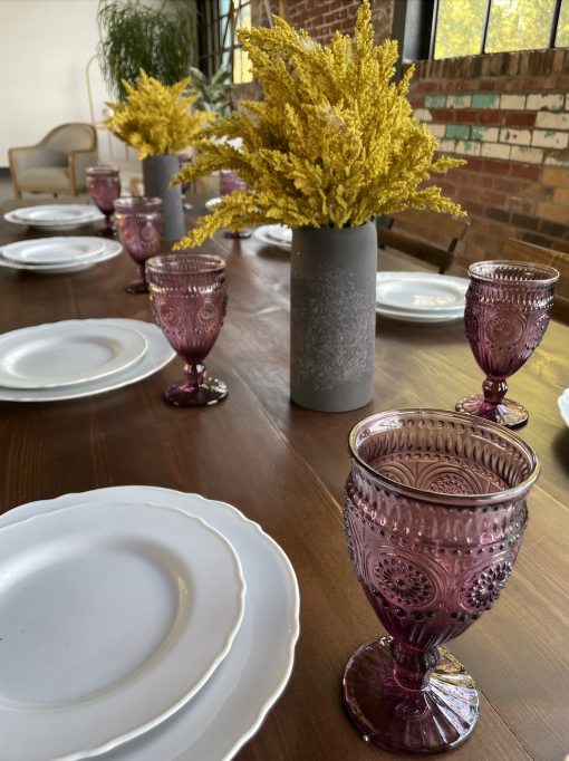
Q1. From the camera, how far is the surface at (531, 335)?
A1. 32.8 inches

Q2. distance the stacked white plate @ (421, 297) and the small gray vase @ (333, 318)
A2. 15.1 inches

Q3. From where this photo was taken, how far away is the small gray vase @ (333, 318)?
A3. 33.7 inches

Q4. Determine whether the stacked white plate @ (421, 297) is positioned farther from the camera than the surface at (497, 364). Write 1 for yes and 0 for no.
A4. 1

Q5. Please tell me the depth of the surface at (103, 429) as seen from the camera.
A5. 33.7 inches

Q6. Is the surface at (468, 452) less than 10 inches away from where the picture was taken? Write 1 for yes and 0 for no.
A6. 0

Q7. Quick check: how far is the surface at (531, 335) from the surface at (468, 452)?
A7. 11.2 inches

